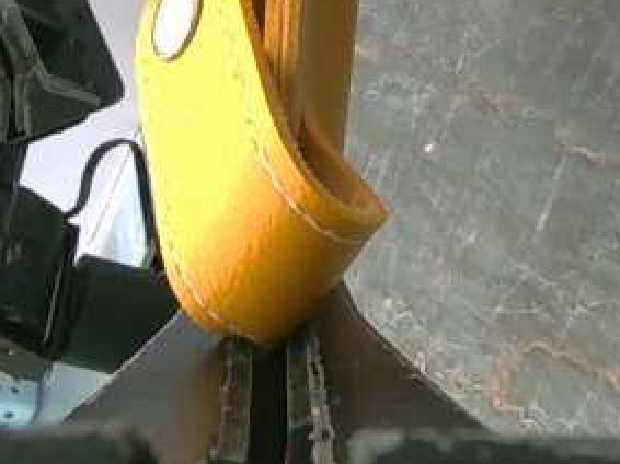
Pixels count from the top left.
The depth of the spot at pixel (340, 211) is 9 cm.
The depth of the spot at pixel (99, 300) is 51 cm.
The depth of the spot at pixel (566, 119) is 28 cm.
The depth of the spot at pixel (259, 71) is 9 cm.
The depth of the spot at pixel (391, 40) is 41 cm.
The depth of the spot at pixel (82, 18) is 27 cm.
